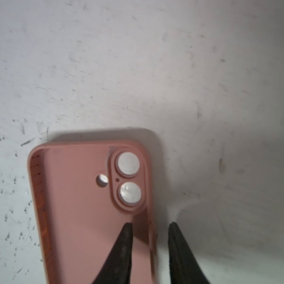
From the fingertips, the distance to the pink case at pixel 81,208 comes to 0.04 metres.
